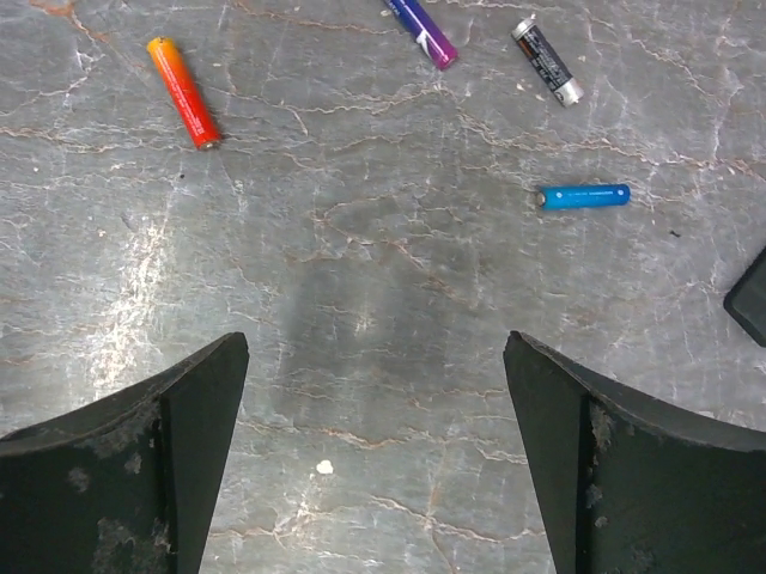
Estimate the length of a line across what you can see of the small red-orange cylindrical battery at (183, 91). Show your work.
Actual size ≈ 4.5 cm
Edges: (157, 37), (211, 147)
Size in pixels = √((211 − 157)² + (147 − 37)²) = 123 px
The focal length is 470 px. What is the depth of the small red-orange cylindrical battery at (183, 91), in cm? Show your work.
Distance = focal length × actual size ÷ size in pixels = 470 × 4.5 ÷ 123 = 17.2 cm
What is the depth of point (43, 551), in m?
0.063
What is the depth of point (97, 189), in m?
0.186
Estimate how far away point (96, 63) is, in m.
0.183
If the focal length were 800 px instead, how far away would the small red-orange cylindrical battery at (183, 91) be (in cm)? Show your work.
Distance = focal length × actual size ÷ size in pixels = 800 × 4.5 ÷ 123 = 29.3 cm
